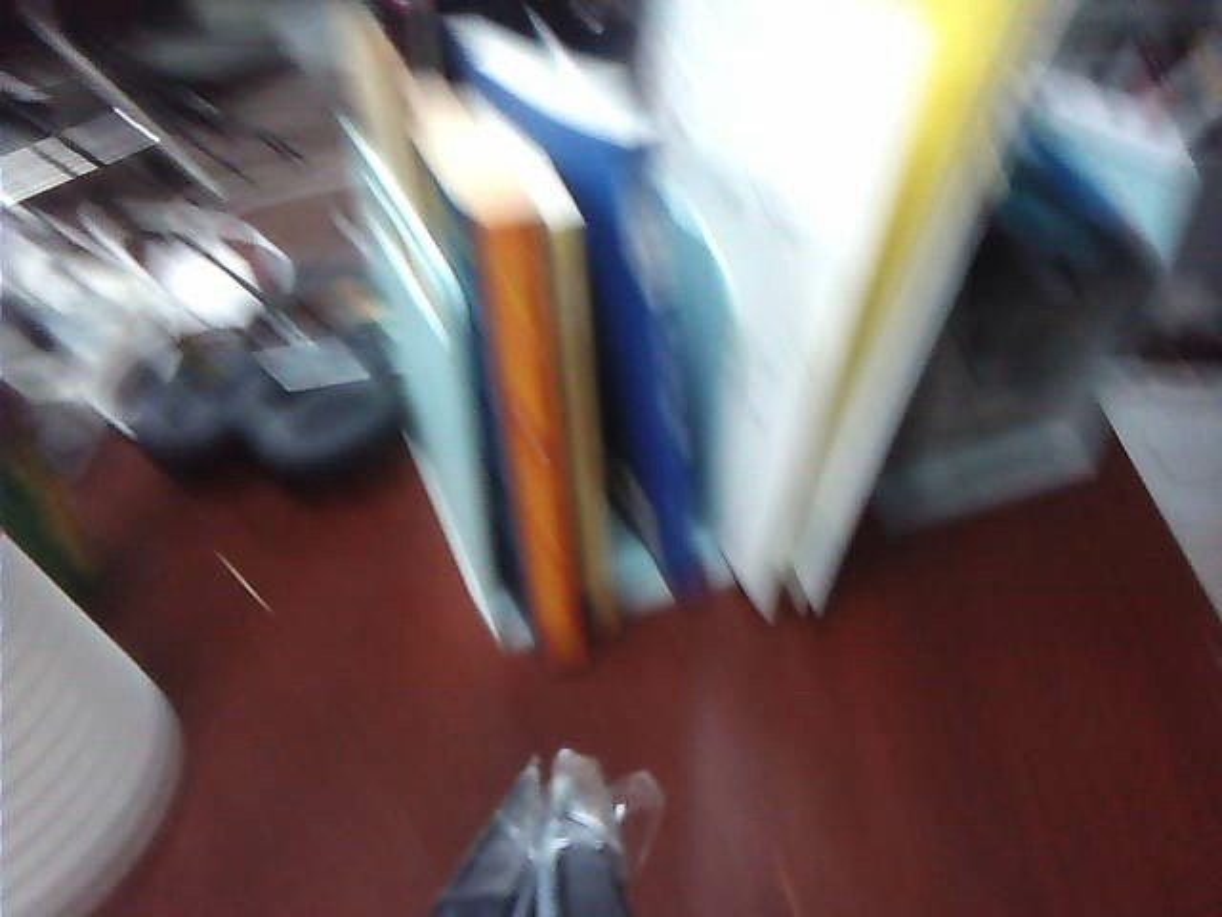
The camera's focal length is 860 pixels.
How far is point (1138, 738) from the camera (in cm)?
34.0
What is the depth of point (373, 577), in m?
0.44
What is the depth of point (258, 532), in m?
0.48
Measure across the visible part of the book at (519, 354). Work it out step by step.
Actual span: about 21.0 cm
Edges: (452, 90), (581, 592)
Span in pixels = sqrt((581 - 452)^2 + (592 - 90)^2) = 518 px
